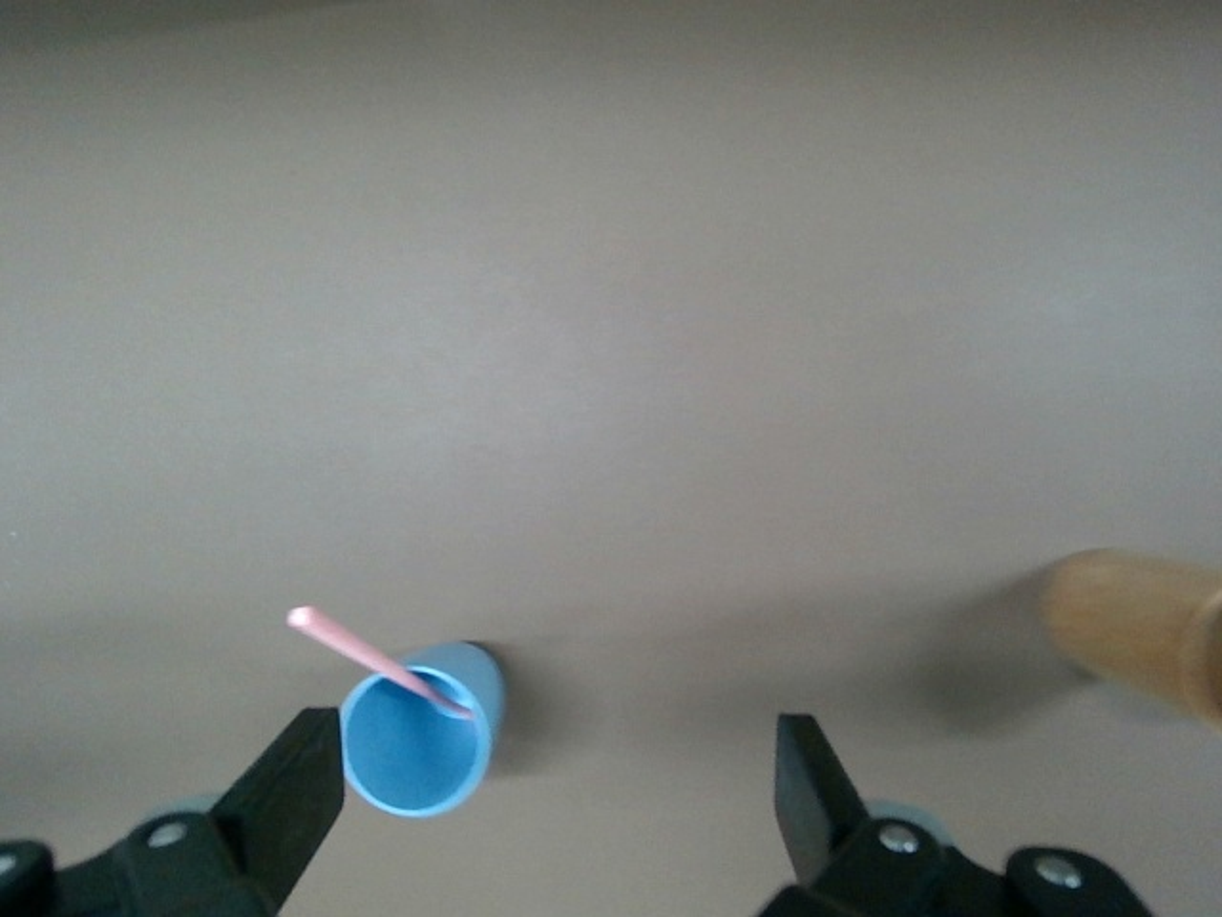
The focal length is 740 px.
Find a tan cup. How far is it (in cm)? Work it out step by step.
Pixel: (1135, 619)
Edges: (1128, 683), (1153, 559)
Size in the image = sqrt((1153 - 1128)**2 + (683 - 559)**2) = 126 px
Real size ~ 7.4 cm
Distance from the camera = focal length * real size / size in the image = 740 * 7.4 / 126 = 43.5 cm
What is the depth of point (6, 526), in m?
0.501
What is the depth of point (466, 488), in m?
0.489
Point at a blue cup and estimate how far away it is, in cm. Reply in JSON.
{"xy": [417, 759], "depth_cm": 41.4}
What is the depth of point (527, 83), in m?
0.486
